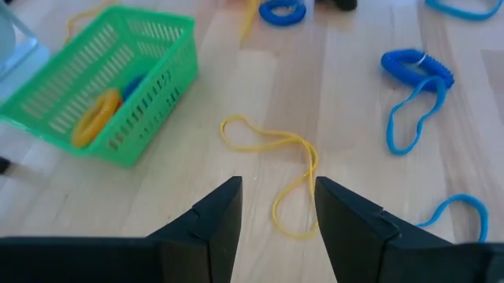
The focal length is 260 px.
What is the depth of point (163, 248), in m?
0.035
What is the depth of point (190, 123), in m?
0.244
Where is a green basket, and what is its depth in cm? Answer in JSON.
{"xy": [135, 43], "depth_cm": 28.7}
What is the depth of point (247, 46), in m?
0.288
